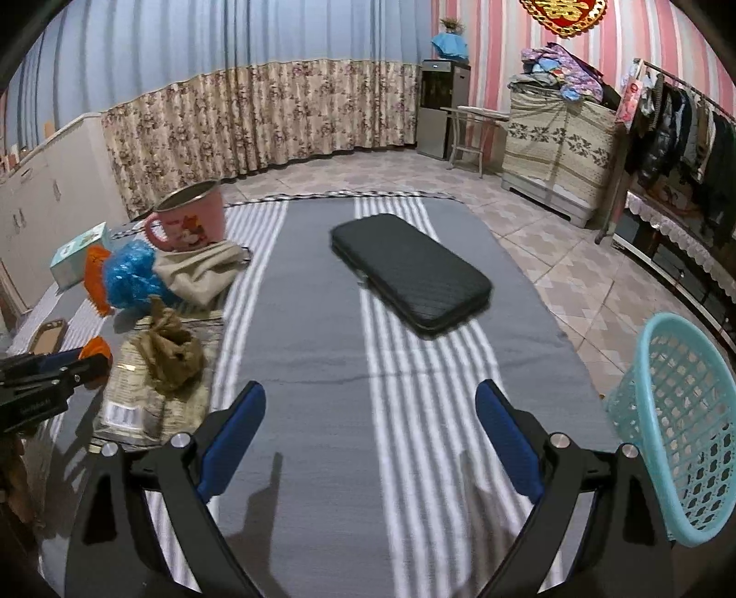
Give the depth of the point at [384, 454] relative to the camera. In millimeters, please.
Estimated at 133mm.
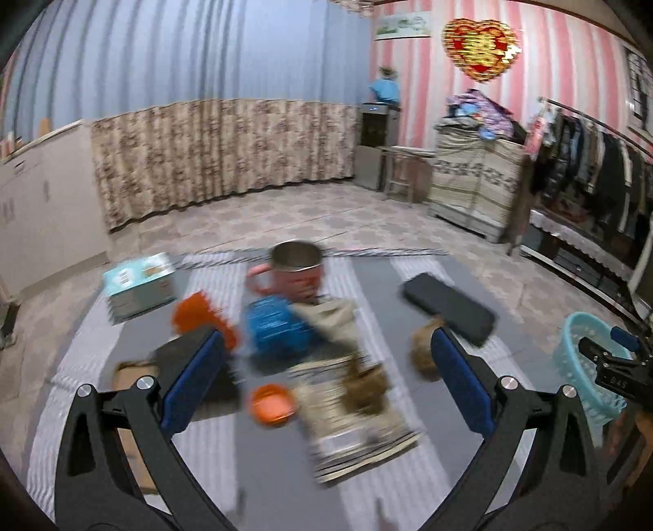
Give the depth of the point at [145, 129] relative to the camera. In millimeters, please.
Estimated at 1424mm.
